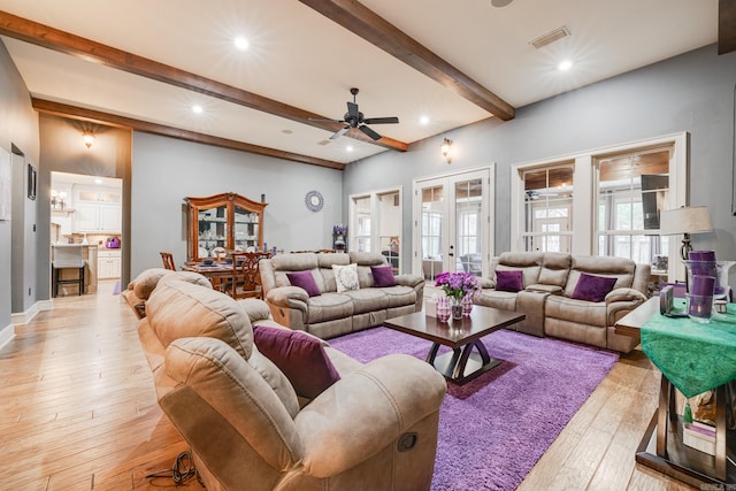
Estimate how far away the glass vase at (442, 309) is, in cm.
279.7
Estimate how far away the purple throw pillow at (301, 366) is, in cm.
123.5
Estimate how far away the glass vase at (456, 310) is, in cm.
279.7
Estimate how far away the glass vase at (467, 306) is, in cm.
289.8
